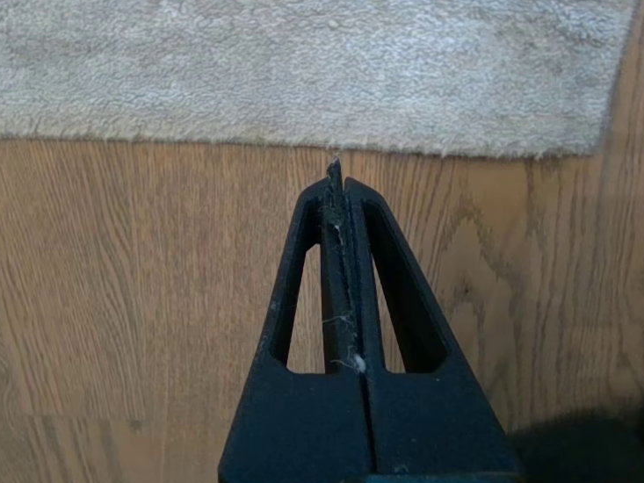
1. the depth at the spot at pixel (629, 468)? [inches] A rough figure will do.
Somewhere near 17 inches.
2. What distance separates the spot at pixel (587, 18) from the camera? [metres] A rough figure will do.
0.38 metres.
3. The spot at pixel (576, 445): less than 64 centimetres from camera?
yes
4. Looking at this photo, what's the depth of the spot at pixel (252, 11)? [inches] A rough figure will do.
15 inches from the camera.
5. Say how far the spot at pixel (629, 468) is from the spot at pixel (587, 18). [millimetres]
The distance is about 332 millimetres.
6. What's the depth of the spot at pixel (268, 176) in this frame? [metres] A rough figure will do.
Looks like 0.44 metres.
